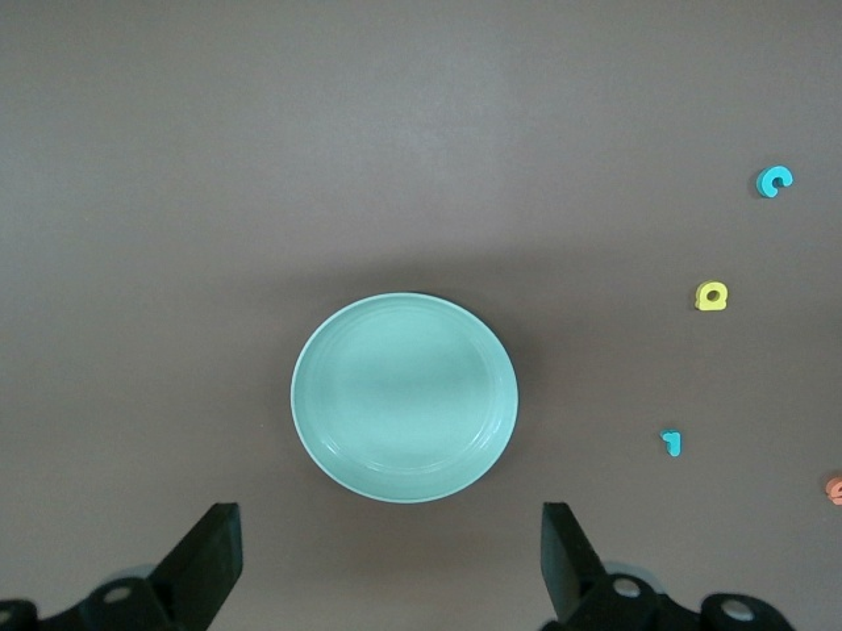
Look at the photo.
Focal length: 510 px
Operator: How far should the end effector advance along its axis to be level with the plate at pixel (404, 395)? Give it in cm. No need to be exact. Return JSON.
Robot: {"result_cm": 30}
